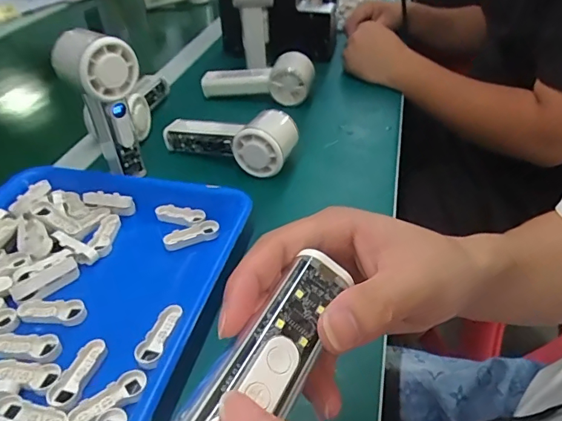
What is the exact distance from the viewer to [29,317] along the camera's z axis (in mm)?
356

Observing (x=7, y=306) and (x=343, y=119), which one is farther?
(x=343, y=119)

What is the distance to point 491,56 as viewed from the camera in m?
0.699

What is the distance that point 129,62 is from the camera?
0.438m

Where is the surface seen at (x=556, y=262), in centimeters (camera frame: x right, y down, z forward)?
(18.9, 3.6, 30.3)

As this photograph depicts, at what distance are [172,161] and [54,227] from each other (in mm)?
166

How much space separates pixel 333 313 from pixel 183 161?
410mm

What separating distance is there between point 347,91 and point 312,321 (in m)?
0.544

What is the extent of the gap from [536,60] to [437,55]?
1.096ft

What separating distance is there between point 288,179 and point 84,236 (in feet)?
0.700

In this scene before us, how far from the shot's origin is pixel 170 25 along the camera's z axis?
1169mm

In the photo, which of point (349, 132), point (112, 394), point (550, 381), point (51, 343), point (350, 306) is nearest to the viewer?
point (350, 306)

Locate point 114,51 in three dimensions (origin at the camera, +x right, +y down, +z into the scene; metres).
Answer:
(-0.150, -0.144, 0.420)

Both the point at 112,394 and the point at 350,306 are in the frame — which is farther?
the point at 112,394

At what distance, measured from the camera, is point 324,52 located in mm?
761

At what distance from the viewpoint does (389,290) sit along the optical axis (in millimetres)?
184

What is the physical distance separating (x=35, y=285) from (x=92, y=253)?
5.0 cm

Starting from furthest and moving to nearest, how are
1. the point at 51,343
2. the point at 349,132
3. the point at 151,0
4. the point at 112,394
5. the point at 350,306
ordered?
the point at 151,0, the point at 349,132, the point at 51,343, the point at 112,394, the point at 350,306

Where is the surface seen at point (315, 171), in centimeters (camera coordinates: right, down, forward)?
(4.1, -4.5, 52.5)

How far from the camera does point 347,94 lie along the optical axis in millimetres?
663

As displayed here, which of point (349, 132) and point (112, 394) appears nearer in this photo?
point (112, 394)

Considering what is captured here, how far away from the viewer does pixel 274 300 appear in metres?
0.182

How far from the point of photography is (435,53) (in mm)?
867
